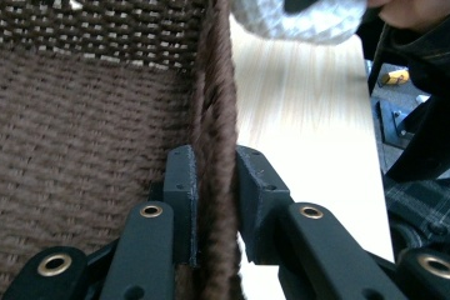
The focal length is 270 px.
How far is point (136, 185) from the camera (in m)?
0.21
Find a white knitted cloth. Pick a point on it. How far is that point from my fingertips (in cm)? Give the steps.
Where the fingertips would meet: pixel (213, 168), depth ≈ 11.4 cm
White knitted cloth: pixel (325, 24), depth ≈ 21.2 cm
Ahead = object depth - fingertip depth = 21.2 - 11.4 = 9.8 cm
Right of the fingertips ≈ 9.7 cm
Down from the fingertips ≈ -10.7 cm
Distance = √(ahead² + right² + down²) = √(9.8² + 9.7² + (-10.7)²) = 17.5 cm
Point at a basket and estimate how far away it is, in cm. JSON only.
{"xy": [74, 85], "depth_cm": 26.5}
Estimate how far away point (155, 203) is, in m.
0.07
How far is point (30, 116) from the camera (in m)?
0.24
